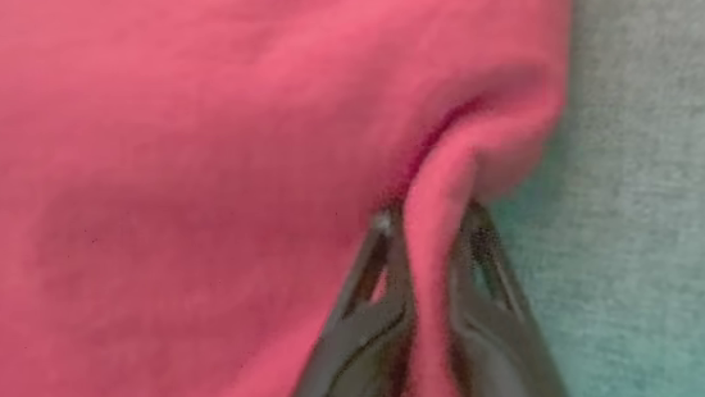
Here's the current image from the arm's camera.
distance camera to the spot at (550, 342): 10 cm
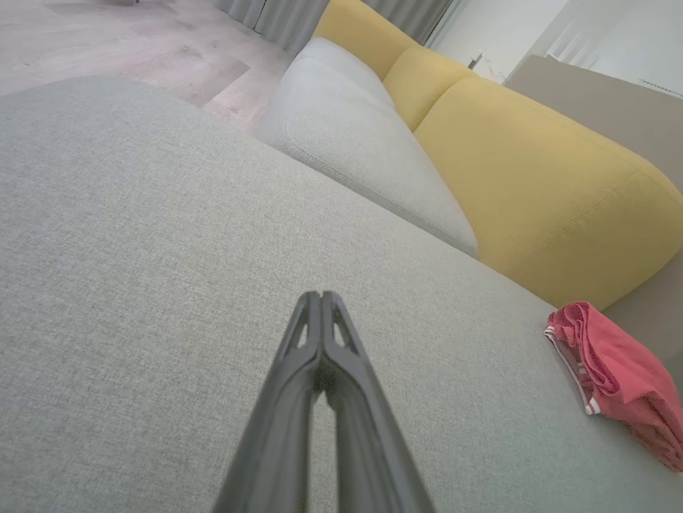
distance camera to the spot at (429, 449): 26 cm
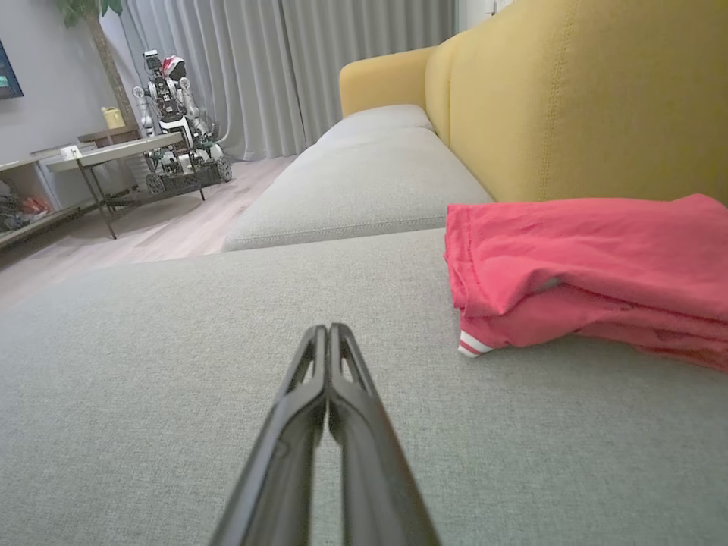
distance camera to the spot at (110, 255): 175 cm
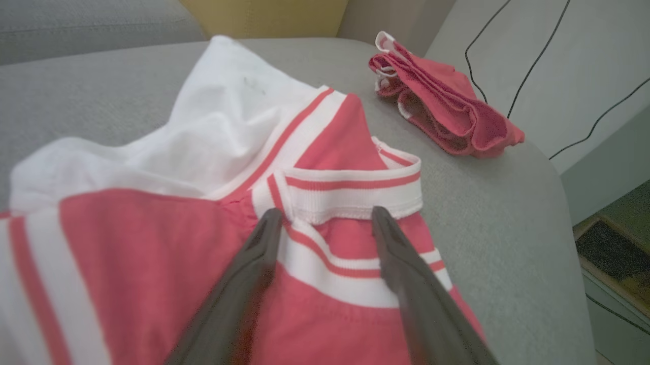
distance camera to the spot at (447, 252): 17 cm
